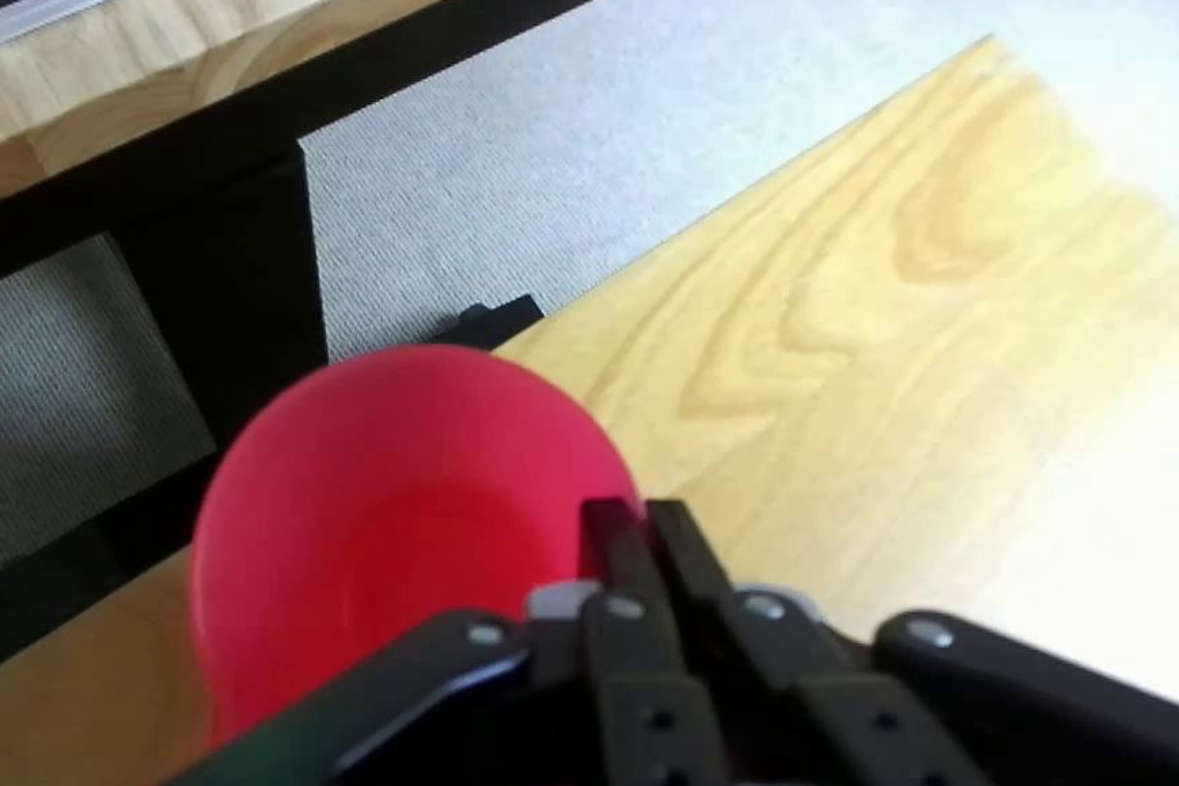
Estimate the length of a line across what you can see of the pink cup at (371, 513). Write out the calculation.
True size ≈ 7.9 cm
Edges: (190, 590), (592, 422)
Size in pixels = √((592 − 190)² + (590 − 422)²) = 436 px
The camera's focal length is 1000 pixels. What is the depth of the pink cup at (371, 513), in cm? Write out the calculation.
Distance = focal length × true size / size in pixels = 1000 × 7.9 / 436 = 18.1 cm
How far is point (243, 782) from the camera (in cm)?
9.4
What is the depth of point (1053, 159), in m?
0.331
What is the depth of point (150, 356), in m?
1.111
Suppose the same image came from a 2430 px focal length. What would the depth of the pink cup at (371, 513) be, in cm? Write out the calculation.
Distance = focal length × true size / size in pixels = 2430 × 7.9 / 436 = 44.0 cm
